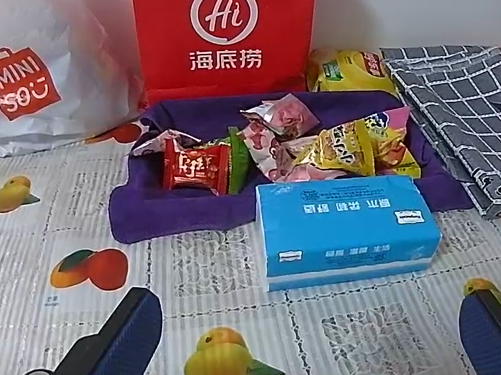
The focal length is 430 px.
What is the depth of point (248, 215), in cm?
41.9
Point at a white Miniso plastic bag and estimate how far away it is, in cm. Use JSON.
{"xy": [19, 55], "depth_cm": 40.5}
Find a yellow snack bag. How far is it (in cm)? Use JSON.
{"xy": [331, 71], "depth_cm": 61.4}
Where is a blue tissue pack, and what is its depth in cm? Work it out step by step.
Position in the image: (327, 230)
Edges: (261, 238), (432, 217)
Size in pixels = √((432 - 261)² + (238 - 217)²) = 172 px
True size ≈ 15.1 cm
Distance = focal length · true size / size in pixels = 430 · 15.1 / 172 = 37.8 cm
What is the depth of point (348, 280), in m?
0.376
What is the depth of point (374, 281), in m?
0.381
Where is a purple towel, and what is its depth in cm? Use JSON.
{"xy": [146, 209], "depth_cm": 39.0}
